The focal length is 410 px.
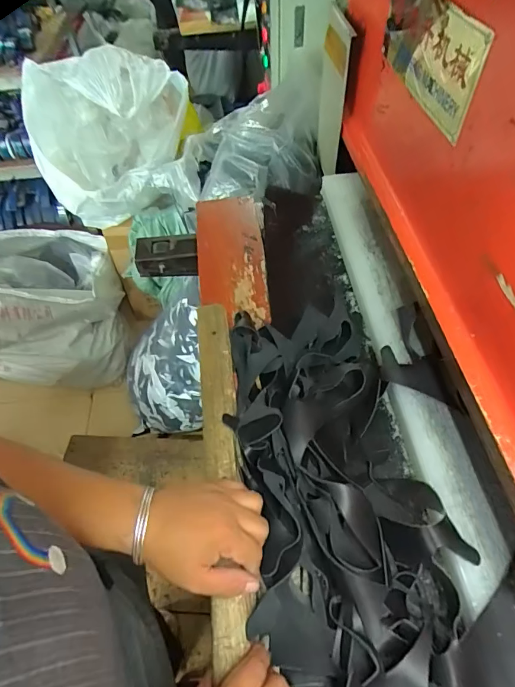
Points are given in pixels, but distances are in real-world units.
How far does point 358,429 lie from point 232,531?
8.67 inches

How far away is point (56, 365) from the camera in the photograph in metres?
1.470

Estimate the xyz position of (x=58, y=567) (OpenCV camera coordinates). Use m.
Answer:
(-0.117, 0.131, 0.241)

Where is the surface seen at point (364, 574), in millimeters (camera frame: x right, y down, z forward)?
(99, 214, 381)

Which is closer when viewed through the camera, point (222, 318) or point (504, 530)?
point (504, 530)

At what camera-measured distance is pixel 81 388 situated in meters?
1.619

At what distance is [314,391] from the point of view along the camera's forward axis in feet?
1.644

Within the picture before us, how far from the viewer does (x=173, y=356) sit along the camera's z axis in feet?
4.329

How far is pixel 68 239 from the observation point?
58.37 inches

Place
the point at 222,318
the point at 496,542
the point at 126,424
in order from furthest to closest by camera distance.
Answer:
the point at 126,424
the point at 222,318
the point at 496,542

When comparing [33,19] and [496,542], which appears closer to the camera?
[496,542]

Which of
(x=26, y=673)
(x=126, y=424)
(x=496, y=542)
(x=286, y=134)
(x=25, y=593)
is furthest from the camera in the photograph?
(x=126, y=424)

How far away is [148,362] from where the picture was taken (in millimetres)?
1410

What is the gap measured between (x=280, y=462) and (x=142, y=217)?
3.768 feet

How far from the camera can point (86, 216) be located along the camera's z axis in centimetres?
119.0

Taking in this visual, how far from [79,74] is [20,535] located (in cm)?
112.5

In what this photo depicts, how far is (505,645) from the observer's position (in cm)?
34.8

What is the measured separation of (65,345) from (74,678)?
4.584 ft

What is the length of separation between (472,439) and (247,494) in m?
0.267

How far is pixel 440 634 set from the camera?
387mm

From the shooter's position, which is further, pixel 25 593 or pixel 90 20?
pixel 90 20

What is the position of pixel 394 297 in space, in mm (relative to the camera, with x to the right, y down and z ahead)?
(196, -66, 588)

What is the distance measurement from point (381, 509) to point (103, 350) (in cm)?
126.9
